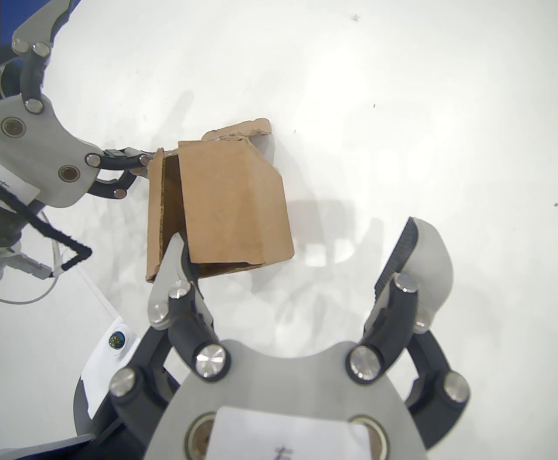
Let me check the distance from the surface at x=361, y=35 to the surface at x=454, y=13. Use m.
0.094 m

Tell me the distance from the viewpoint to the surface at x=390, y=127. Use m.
0.189 m

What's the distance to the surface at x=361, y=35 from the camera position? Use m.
0.205 m

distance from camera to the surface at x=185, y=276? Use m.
0.090 m

